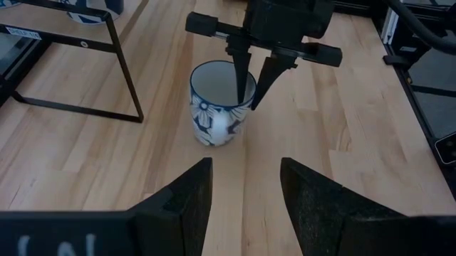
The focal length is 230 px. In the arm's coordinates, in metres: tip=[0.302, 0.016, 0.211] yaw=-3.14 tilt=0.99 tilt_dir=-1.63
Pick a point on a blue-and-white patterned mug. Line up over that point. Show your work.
Blue-and-white patterned mug: pixel (219, 114)
Spot straight below the gripper: (221, 251)
Error right in the picture ≈ -0.013 m
Error up in the picture ≈ 0.132 m
Picture right, in the arm's axes = (cos(yaw), sin(yaw)) = (cos(-3.14), sin(-3.14)) = (-1.000, -0.002)
Picture up, in the arm's axes = (-sin(yaw), cos(yaw)) = (0.002, -1.000)
Move = error right × picture right + error up × picture up = -0.013 × (-1.000, -0.002) + 0.132 × (0.002, -1.000) = (0.013, -0.132) m
Goal = tip + move = (0.302, 0.016) + (0.013, -0.132) = (0.315, -0.116) m
Distance to move = √(0.013² + (-0.132)²) = 0.133 m
Lined up before the move (within 0.02 m)? 0.133 ≥ 0.02, so no
